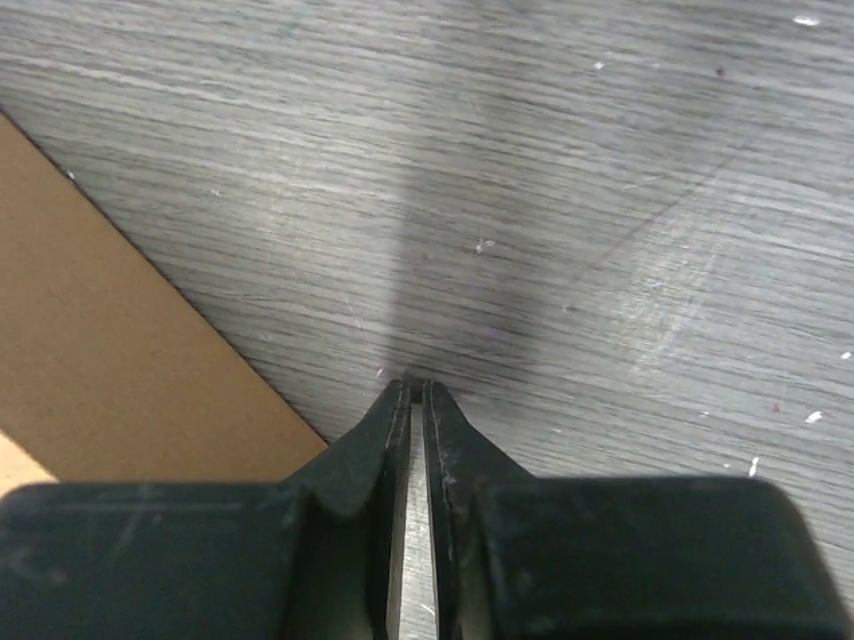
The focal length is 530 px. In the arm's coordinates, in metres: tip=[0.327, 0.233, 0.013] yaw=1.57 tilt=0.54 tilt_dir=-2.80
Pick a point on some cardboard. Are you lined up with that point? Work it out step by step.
Cardboard: pixel (123, 387)
Spot straight below the gripper: (412, 387)
Gap right in the image ~ -0.056 m
Gap up in the image ~ 0.016 m
Image right, in the arm's axes = (cos(yaw), sin(yaw)) = (cos(1.57), sin(1.57)) = (0.001, 1.000)
Image up, in the arm's axes = (-sin(yaw), cos(yaw)) = (-1.000, 0.001)
Move = gap right * image right + gap up * image up = -0.056 * (0.001, 1.000) + 0.016 * (-1.000, 0.001) = (-0.016, -0.056) m
Target = tip + move = (0.327, 0.233) + (-0.016, -0.056) = (0.311, 0.177) m
Distance to move = sqrt((-0.016)**2 + (-0.056)**2) = 0.058 m
Lined up (within 0.02 m)? 0.058 >= 0.02, so no
